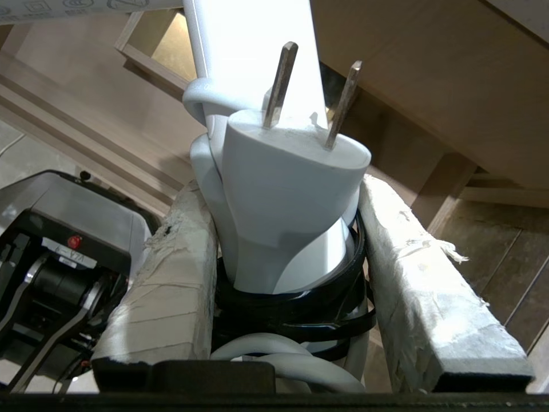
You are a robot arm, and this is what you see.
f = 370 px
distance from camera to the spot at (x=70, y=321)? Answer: 807 millimeters
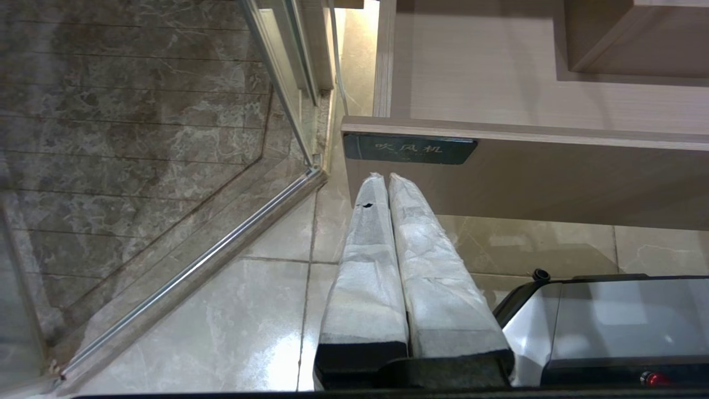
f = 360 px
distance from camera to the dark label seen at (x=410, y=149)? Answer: 253 millimeters
